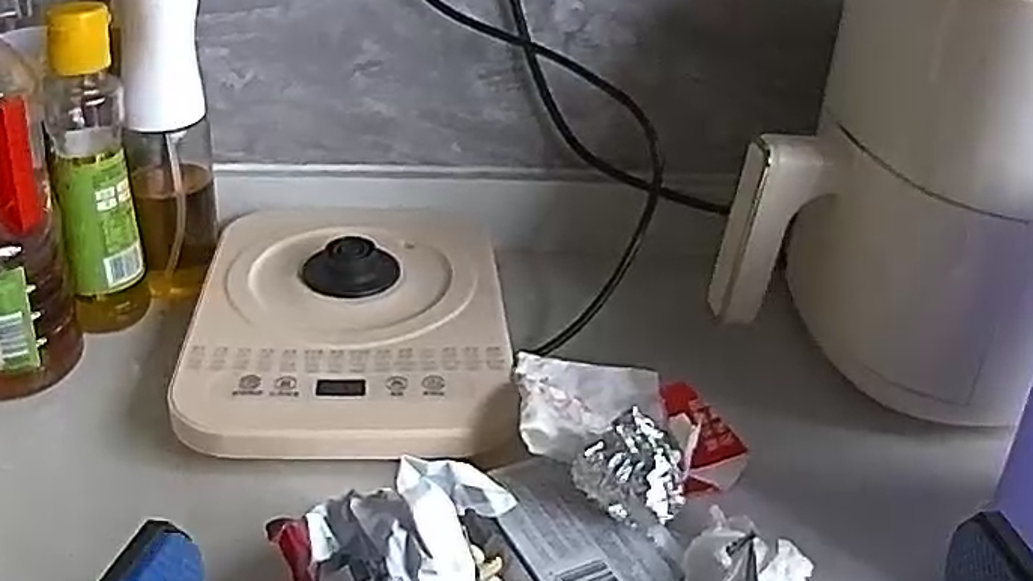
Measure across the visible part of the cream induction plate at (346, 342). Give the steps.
Physical size ~ 16.9 cm
Opposite edges: (187, 336), (510, 336)
Size in pixels = 510 - 187 = 323 px
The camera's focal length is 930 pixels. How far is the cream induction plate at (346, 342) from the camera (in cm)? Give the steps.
Distance from the camera = focal length * physical size / size in pixels = 930 * 16.9 / 323 = 48.7 cm
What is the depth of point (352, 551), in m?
0.28
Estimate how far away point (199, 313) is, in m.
0.47
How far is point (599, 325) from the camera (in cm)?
54.6
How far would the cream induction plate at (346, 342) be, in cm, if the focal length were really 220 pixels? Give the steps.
Distance from the camera = focal length * physical size / size in pixels = 220 * 16.9 / 323 = 11.5 cm
